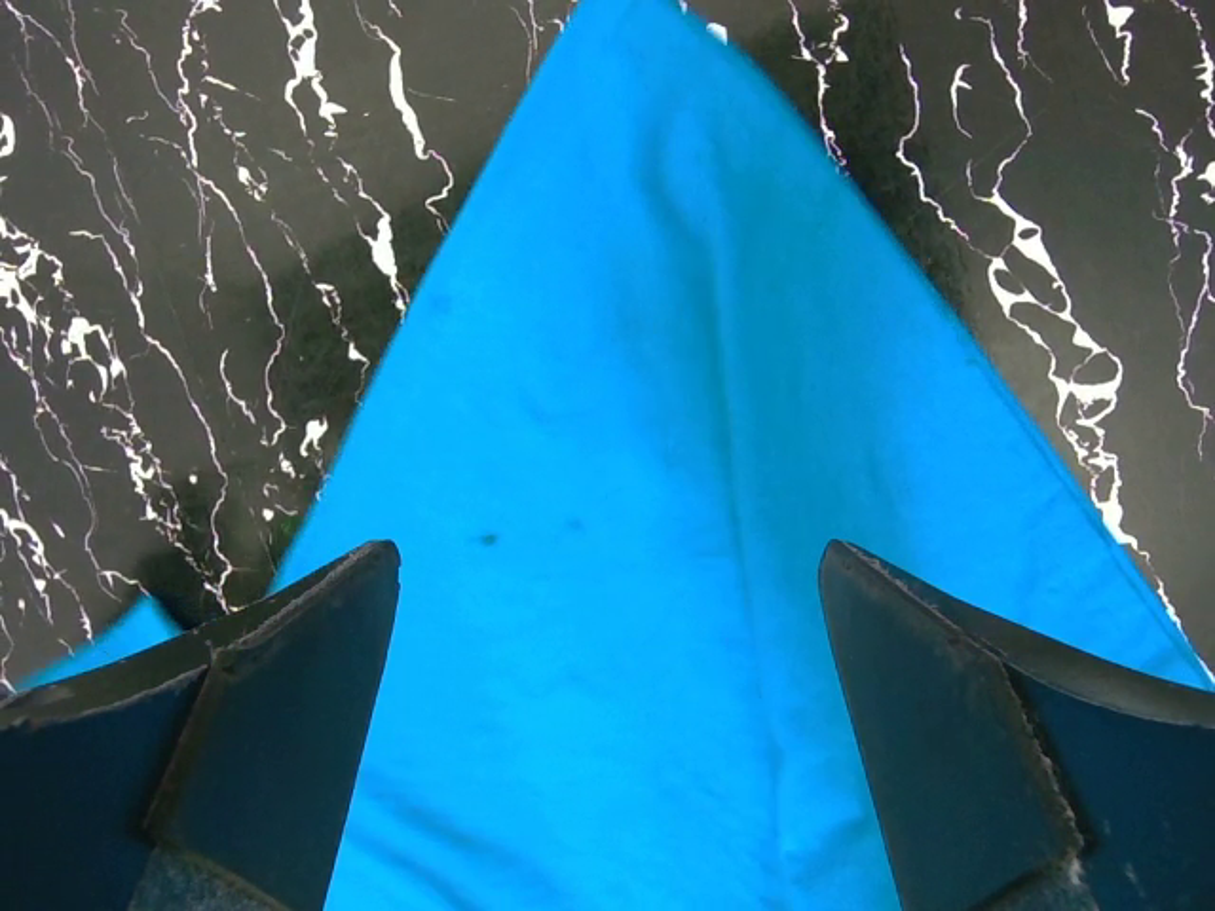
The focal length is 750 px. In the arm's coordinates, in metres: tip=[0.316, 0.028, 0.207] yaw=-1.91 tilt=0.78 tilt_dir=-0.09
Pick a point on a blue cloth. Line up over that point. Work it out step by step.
Blue cloth: at (646, 380)
Where the gripper would land: (712, 458)
Error right in the image ≈ -0.030 m
Error up in the image ≈ 0.035 m
Image right, in the arm's axes = (cos(yaw), sin(yaw)) = (cos(-1.91), sin(-1.91)) = (-0.333, -0.943)
Image up, in the arm's axes = (-sin(yaw), cos(yaw)) = (0.943, -0.333)
Move = error right × image right + error up × image up = -0.030 × (-0.333, -0.943) + 0.035 × (0.943, -0.333) = (0.043, 0.017) m
New position = tip + move = (0.316, 0.028) + (0.043, 0.017) = (0.359, 0.045) m
Length of the move = √(0.043² + 0.017²) = 0.046 m
Lined up before the move (within 0.02 m)? 0.046 ≥ 0.02, so no
